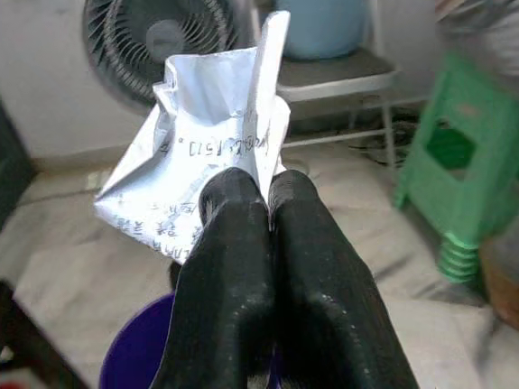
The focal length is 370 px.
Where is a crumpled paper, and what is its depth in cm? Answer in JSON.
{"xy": [201, 162], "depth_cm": 12.6}
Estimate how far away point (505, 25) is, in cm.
60.9
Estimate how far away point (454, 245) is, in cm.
87.3
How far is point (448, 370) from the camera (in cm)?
76.9
